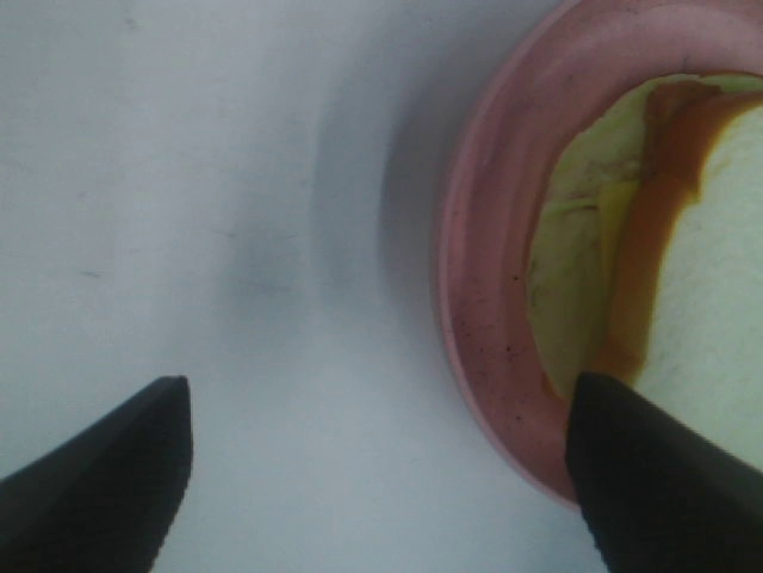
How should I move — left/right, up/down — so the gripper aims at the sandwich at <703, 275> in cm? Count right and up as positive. 10.4, 0.0
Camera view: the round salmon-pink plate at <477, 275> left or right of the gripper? right
